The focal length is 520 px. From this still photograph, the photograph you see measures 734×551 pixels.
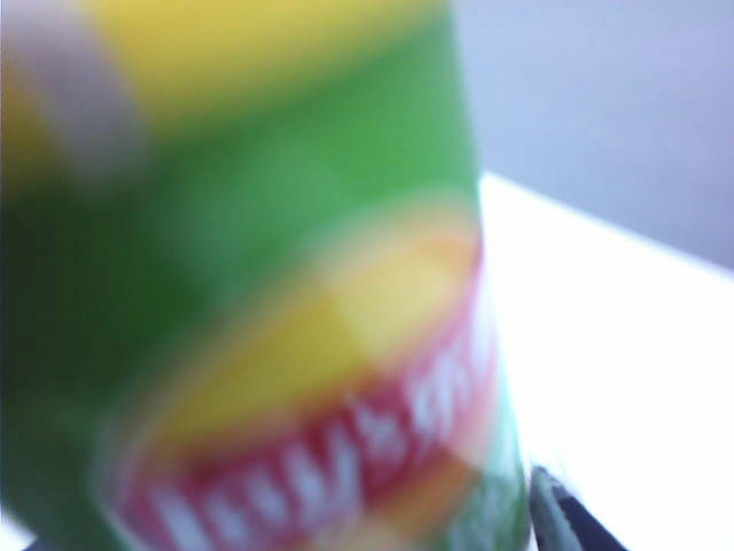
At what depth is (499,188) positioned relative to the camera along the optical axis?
1.252 ft

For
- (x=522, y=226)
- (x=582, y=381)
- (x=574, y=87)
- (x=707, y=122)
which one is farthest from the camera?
(x=574, y=87)

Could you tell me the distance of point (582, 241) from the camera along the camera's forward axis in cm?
31.6

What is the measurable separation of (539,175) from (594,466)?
2.249 ft

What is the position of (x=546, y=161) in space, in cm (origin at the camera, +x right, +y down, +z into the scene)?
(26.5, -17.2, 80.1)

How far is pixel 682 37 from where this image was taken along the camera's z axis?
1.809 ft

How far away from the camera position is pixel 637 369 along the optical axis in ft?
0.78

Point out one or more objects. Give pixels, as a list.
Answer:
- blurred can [287,287]

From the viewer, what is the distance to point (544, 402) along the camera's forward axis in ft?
0.77

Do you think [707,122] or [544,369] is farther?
[707,122]

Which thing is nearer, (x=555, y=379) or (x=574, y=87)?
(x=555, y=379)

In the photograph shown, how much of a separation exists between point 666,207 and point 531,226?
45.5cm

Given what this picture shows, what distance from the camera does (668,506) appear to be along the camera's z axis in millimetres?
190

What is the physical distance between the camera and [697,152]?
0.61 meters

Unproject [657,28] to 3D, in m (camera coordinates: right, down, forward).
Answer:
(0.307, -0.265, 0.565)

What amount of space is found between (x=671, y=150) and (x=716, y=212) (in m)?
0.09

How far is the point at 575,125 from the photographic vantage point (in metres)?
0.72
